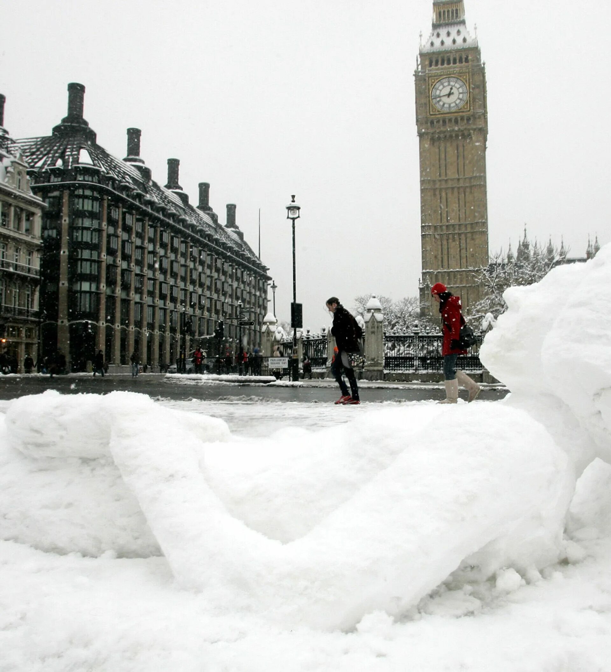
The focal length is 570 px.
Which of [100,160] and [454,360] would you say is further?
[100,160]

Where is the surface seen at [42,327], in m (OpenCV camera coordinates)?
(-21.80, -0.70, 47.19)

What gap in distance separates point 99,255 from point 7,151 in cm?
1044

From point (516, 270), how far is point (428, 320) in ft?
74.1

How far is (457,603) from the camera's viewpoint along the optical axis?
6.55 ft

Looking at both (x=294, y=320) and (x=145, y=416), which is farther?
(x=294, y=320)

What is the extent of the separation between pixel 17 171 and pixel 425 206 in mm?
53865

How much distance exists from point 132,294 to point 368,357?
37824 mm

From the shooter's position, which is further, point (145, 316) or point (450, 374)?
point (145, 316)

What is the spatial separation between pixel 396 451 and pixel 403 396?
10095 mm

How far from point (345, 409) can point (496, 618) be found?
21.8ft

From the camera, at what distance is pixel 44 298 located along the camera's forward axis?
48094 millimetres

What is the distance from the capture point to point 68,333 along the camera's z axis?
47250mm

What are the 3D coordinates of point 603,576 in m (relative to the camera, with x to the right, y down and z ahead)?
(1.12, 0.91, 2.14)

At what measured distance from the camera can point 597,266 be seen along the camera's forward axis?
250 cm

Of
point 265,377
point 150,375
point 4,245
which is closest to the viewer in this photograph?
point 265,377

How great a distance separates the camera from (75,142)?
50812mm

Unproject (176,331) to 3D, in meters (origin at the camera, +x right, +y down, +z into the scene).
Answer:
(-13.78, -0.49, 60.66)

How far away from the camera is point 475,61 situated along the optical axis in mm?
78188

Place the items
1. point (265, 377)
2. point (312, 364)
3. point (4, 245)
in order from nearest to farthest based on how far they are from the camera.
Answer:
1. point (265, 377)
2. point (312, 364)
3. point (4, 245)

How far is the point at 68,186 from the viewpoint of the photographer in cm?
4803

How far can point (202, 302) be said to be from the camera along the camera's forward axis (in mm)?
67062

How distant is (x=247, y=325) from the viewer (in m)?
29.3
